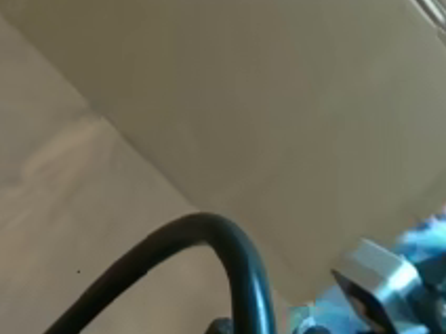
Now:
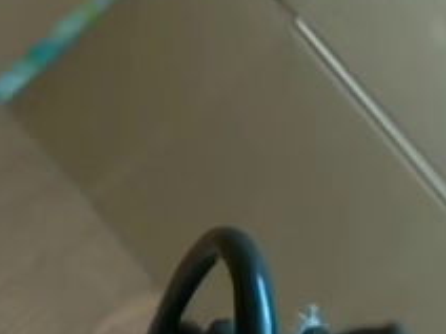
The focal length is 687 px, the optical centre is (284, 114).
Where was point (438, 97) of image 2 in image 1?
out of view
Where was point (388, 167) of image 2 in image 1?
out of view
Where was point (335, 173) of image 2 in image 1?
out of view
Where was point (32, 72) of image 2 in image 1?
out of view
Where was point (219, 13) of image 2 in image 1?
out of view
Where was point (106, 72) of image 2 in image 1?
out of view
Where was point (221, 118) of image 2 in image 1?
out of view
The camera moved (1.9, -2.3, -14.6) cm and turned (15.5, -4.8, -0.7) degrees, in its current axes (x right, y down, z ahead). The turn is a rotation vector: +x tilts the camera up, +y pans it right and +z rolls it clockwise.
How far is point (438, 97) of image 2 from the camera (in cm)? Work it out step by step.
Match in image 1: out of view, so can't triangulate
Depth by eye ~ 101.4 cm
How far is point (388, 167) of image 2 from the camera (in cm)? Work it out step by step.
Match in image 1: out of view, so can't triangulate
Depth by eye ~ 103.0 cm
